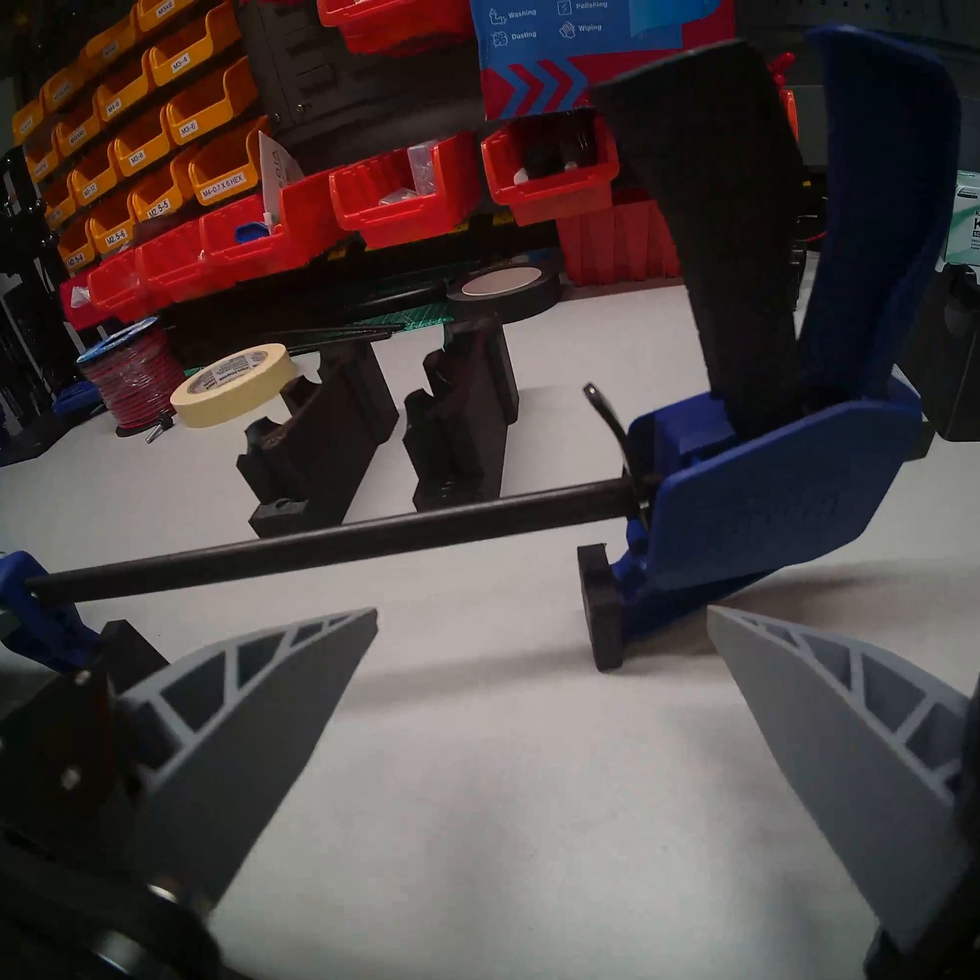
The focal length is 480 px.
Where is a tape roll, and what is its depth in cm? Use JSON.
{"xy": [240, 383], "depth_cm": 38.7}
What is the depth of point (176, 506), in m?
0.30
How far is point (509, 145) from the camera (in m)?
0.37
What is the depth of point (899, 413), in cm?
10.1
